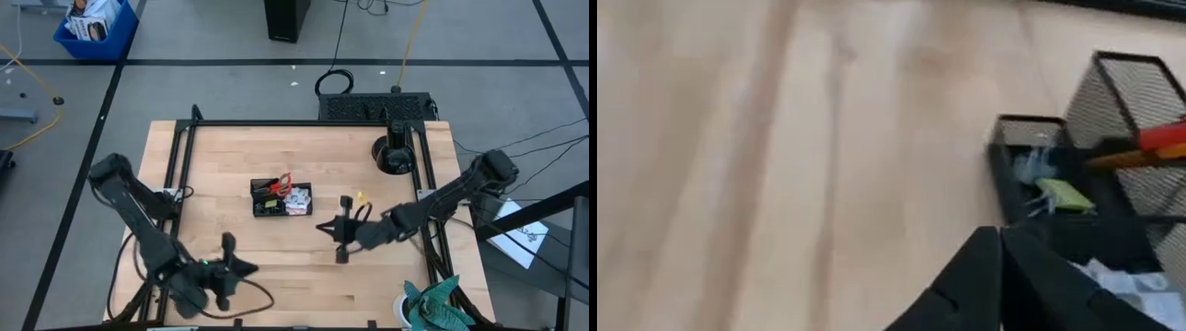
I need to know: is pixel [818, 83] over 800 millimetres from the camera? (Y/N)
N
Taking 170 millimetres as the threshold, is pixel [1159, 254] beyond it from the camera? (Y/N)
Y
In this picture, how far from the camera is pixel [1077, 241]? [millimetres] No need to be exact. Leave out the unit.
299
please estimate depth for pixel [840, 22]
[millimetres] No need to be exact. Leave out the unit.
442
